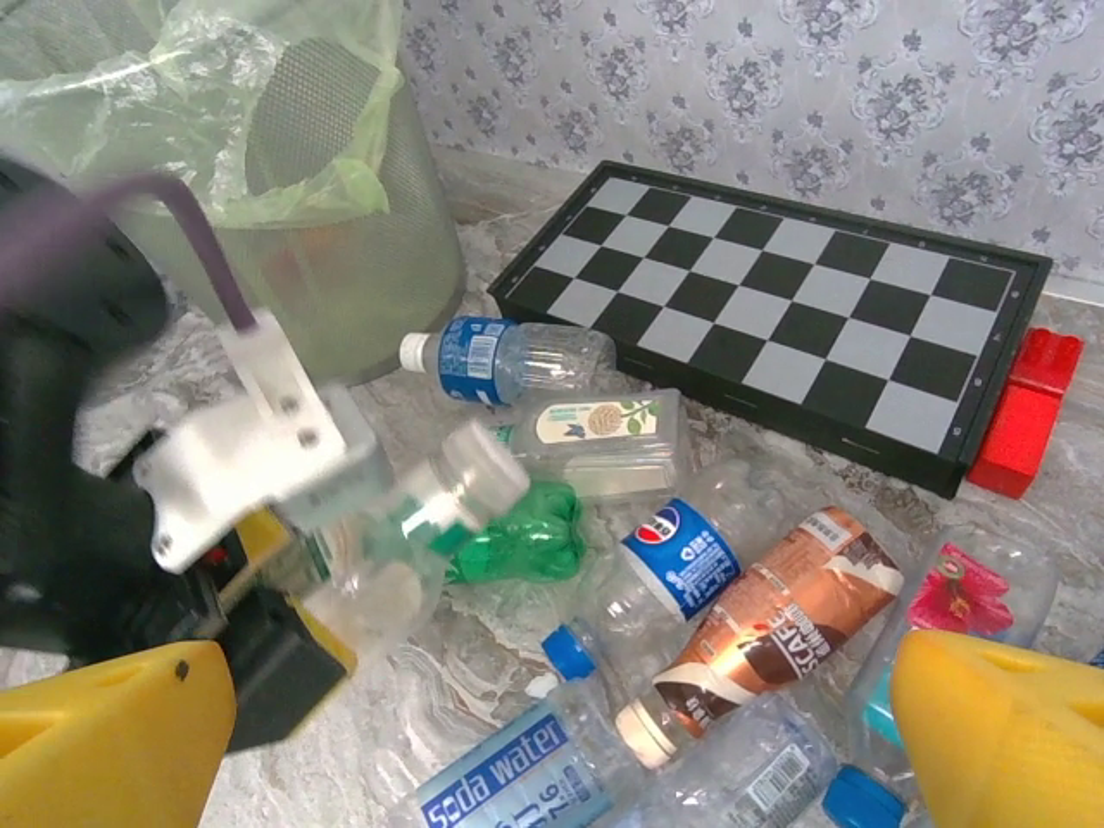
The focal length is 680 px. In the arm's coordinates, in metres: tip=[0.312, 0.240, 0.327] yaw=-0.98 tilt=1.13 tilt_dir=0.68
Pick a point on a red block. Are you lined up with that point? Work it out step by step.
Red block: pixel (1032, 406)
Where the gripper would land if lowered straight down: below the picture
Error right in the picture ≈ 0.235 m
Error up in the picture ≈ 0.222 m
Picture right, in the arm's axes = (cos(yaw), sin(yaw)) = (cos(-0.98), sin(-0.98)) = (0.557, -0.830)
Picture up, in the arm's axes = (-sin(yaw), cos(yaw)) = (0.830, 0.557)
Move = error right × picture right + error up × picture up = 0.235 × (0.557, -0.830) + 0.222 × (0.830, 0.557) = (0.315, -0.071) m
New position = tip + move = (0.312, 0.240) + (0.315, -0.071) = (0.627, 0.169) m
Length of the move = √(0.315² + (-0.071)²) = 0.323 m
Lined up (within 0.02 m)? 0.323 ≥ 0.02, so no
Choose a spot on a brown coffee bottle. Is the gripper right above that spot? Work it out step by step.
Brown coffee bottle: pixel (761, 647)
Where the gripper would land if lowered straight down: below the picture
Error right in the picture ≈ 0.050 m
Error up in the picture ≈ 0.088 m
Picture right, in the arm's axes = (cos(yaw), sin(yaw)) = (cos(-0.98), sin(-0.98)) = (0.557, -0.830)
Picture up, in the arm's axes = (-sin(yaw), cos(yaw)) = (0.830, 0.557)
Move = error right × picture right + error up × picture up = 0.050 × (0.557, -0.830) + 0.088 × (0.830, 0.557) = (0.101, 0.008) m
New position = tip + move = (0.312, 0.240) + (0.101, 0.008) = (0.413, 0.248) m
Length of the move = √(0.101² + 0.008²) = 0.101 m
Lined up (within 0.02 m)? 0.101 ≥ 0.02, so no
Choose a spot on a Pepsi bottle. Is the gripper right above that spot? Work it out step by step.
Pepsi bottle: pixel (683, 561)
Where the gripper would land if lowered straight down: below the picture
Error right in the picture ≈ 0.018 m
Error up in the picture ≈ 0.135 m
Picture right, in the arm's axes = (cos(yaw), sin(yaw)) = (cos(-0.98), sin(-0.98)) = (0.557, -0.830)
Picture up, in the arm's axes = (-sin(yaw), cos(yaw)) = (0.830, 0.557)
Move = error right × picture right + error up × picture up = 0.018 × (0.557, -0.830) + 0.135 × (0.830, 0.557) = (0.122, 0.060) m
New position = tip + move = (0.312, 0.240) + (0.122, 0.060) = (0.434, 0.300) m
Length of the move = √(0.122² + 0.060²) = 0.136 m
Lined up (within 0.02 m)? 0.136 ≥ 0.02, so no
